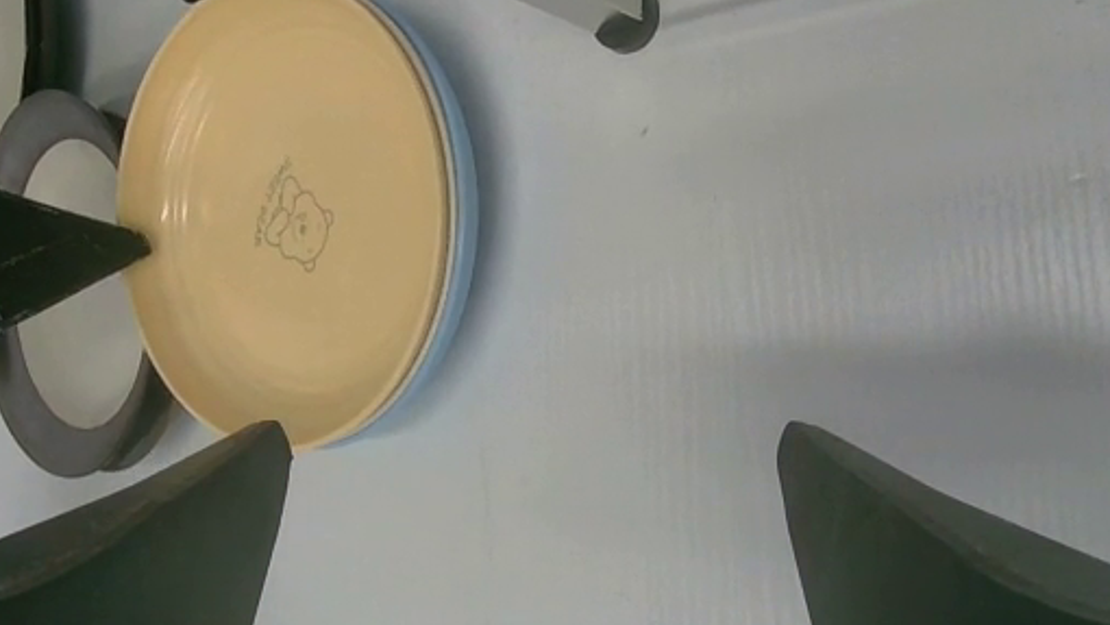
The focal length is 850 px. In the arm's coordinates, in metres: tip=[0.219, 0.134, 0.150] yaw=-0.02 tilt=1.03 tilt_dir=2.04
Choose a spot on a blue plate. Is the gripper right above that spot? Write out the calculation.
Blue plate: pixel (462, 201)
Spot straight below the gripper: (816, 391)
Offset right in the image: about -0.120 m
Offset up in the image: about 0.065 m
Image right, in the arm's axes = (cos(yaw), sin(yaw)) = (cos(-0.02), sin(-0.02)) = (1.000, -0.020)
Image up, in the arm's axes = (-sin(yaw), cos(yaw)) = (0.020, 1.000)
Move = offset right * image right + offset up * image up = -0.120 * (1.000, -0.020) + 0.065 * (0.020, 1.000) = (-0.119, 0.067) m
Target = tip + move = (0.219, 0.134) + (-0.119, 0.067) = (0.100, 0.201) m
Length of the move = sqrt((-0.119)^2 + 0.067^2) = 0.137 m
Lined up (within 0.02 m)? 0.137 >= 0.02, so no
